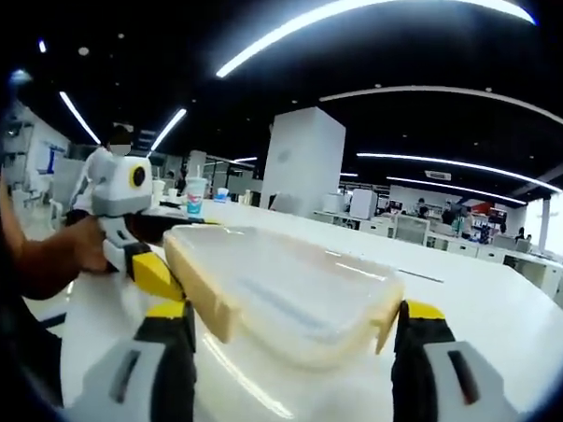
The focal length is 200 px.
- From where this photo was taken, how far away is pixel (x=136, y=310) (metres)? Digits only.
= 0.135
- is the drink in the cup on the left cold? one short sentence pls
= Can't tell the drink's temperature from a photo.
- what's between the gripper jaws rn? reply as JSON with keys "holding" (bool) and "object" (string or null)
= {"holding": true, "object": "shallow clear/whitish container with a pale rim"}
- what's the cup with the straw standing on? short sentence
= It's standing on the white table.
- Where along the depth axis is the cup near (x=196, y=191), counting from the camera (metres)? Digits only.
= 0.798
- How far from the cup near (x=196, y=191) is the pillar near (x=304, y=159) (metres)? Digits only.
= 2.552
